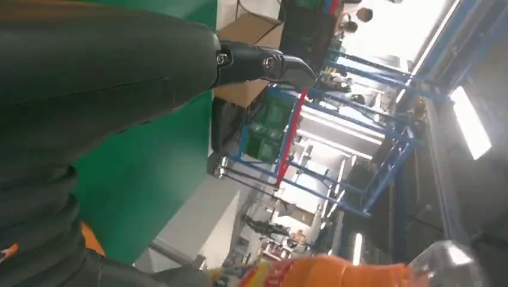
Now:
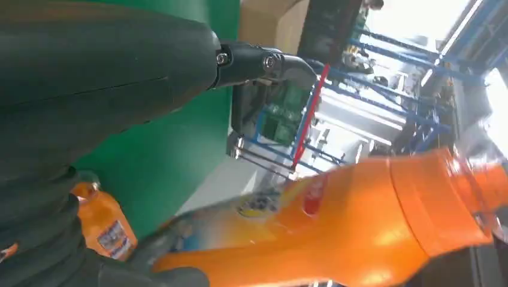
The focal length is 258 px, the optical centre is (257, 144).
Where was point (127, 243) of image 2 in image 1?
hidden
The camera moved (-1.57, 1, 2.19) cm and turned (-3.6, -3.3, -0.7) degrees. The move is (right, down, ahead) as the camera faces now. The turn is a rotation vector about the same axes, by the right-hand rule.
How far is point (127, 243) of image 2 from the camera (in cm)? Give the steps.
Match in image 1: hidden, so can't triangulate
Depth by eye ≈ 60.0 cm
